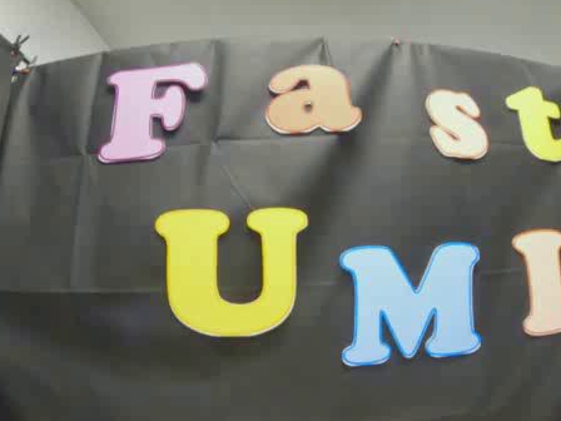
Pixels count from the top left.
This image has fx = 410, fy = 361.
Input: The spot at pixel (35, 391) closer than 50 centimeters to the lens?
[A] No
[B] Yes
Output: [A] No
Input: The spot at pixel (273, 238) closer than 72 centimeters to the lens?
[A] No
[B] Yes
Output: [A] No
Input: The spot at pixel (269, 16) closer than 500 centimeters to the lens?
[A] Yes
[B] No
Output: [A] Yes
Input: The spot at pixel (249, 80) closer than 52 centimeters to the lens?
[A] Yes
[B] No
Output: [B] No
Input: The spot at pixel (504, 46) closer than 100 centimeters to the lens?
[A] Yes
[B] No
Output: [B] No
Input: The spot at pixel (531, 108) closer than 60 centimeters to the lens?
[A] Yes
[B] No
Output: [B] No
